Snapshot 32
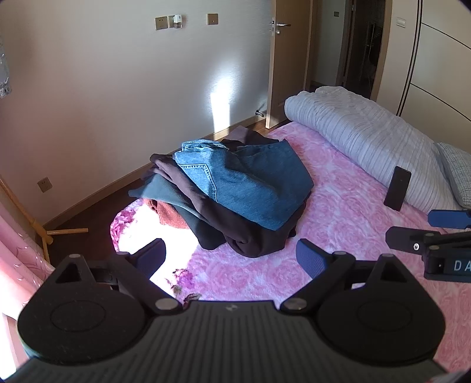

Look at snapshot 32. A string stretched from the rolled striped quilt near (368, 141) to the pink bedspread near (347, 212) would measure 0.33 m.
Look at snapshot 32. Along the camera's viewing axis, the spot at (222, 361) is 0.04 m out.
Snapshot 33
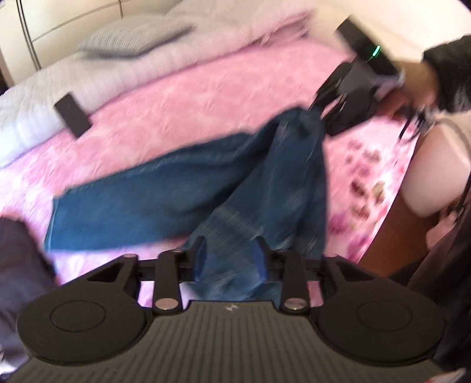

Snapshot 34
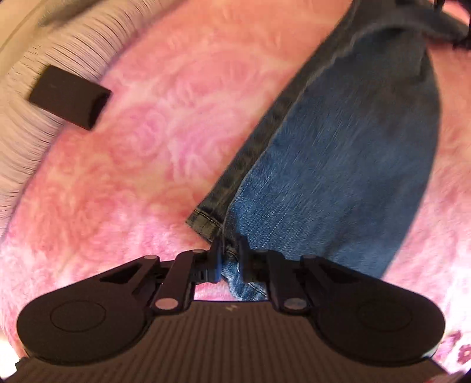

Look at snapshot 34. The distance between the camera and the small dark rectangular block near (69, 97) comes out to 0.26 m.
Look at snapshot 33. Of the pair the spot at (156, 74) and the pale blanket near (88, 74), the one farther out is the spot at (156, 74).
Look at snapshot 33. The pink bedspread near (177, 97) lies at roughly 0.62 m from the camera.
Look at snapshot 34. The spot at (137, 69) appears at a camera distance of 0.29 m.
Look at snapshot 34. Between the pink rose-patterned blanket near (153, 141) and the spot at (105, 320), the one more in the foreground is the spot at (105, 320).
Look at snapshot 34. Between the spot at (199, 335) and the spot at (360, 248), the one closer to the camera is the spot at (199, 335).
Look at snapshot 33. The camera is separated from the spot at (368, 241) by 0.38 m.
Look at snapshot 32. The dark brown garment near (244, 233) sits 0.50 m from the camera.
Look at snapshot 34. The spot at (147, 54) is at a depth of 0.30 m.
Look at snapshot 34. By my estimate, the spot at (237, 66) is 0.25 m from the camera.
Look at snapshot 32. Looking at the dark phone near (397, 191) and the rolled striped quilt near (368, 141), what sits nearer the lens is the dark phone.
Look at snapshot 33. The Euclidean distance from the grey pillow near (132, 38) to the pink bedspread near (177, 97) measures 0.30 m.
